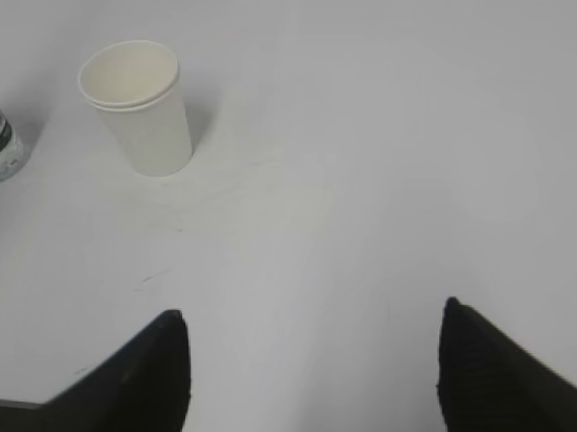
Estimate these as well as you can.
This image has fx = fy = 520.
The paper cup is the destination. Which way should the bottle be pushed: left or right?
right

In this photo, which way must the paper cup travel vertically to reach the bottle: up or down?
down

Is the paper cup too wide for fingers limited to a 3.5 cm opening?
yes

